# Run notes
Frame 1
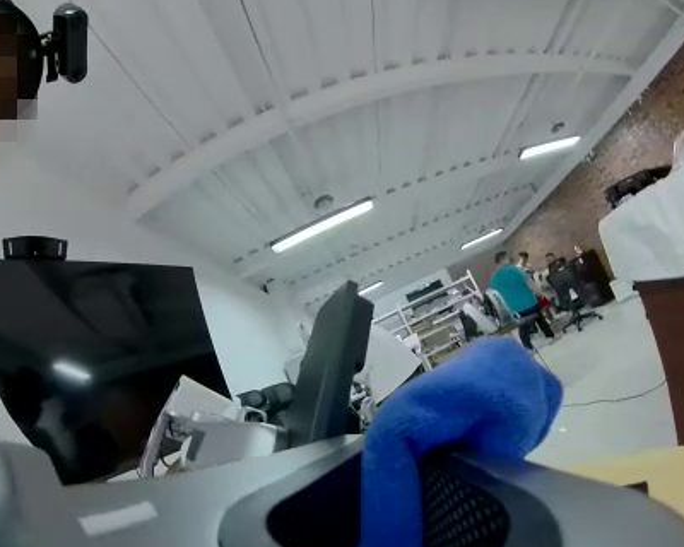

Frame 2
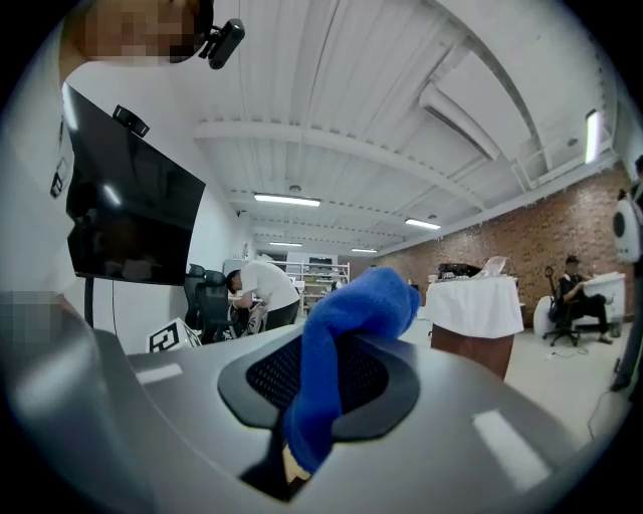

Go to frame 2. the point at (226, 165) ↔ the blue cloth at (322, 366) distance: 3.11 metres
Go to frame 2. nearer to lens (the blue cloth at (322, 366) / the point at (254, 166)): the blue cloth at (322, 366)
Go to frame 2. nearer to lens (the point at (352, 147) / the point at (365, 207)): the point at (352, 147)
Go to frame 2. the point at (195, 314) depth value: 1.47 metres
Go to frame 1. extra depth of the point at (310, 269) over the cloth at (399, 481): 4.58 metres
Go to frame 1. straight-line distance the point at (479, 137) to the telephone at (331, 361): 3.81 metres
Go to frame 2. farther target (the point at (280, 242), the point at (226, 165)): the point at (280, 242)
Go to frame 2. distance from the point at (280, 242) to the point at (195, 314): 3.54 metres
